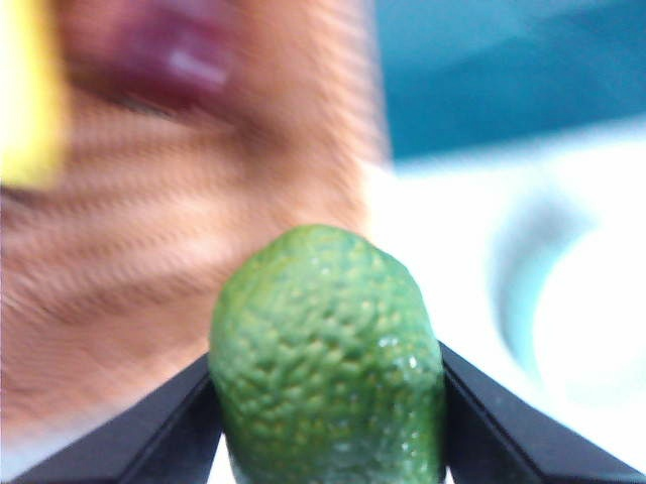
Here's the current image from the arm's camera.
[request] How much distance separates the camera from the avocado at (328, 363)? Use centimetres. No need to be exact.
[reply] The depth is 9 centimetres.
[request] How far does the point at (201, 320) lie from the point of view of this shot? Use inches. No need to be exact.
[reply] Maybe 9 inches.
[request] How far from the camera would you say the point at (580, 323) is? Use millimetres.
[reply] About 333 millimetres.
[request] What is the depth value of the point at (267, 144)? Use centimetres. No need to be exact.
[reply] Around 24 centimetres.
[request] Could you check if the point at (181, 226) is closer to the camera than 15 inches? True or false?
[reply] true
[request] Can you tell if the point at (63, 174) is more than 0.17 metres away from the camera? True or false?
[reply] true
